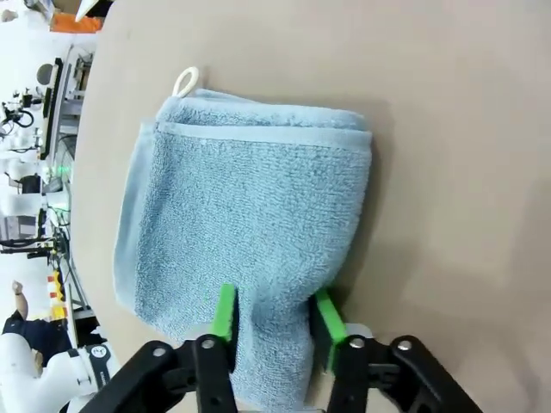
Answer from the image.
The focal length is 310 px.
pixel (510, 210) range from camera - 3.7 in.
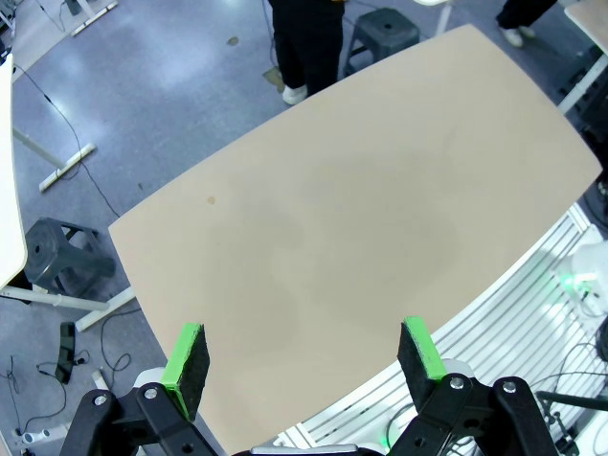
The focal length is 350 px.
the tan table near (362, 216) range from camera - 28.3 in.
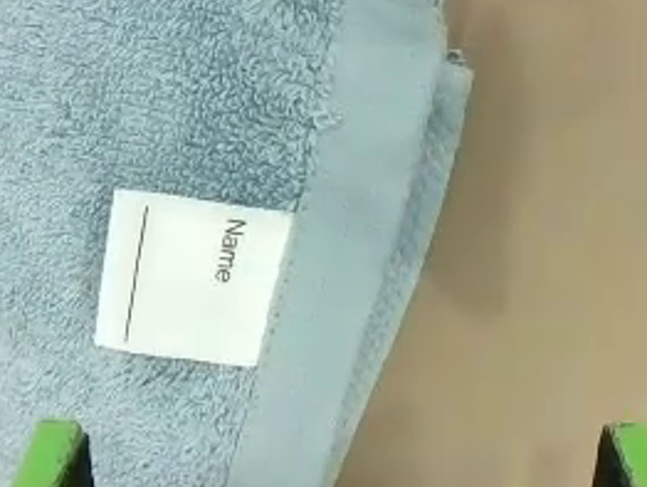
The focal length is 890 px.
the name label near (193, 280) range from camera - 6.6 in.
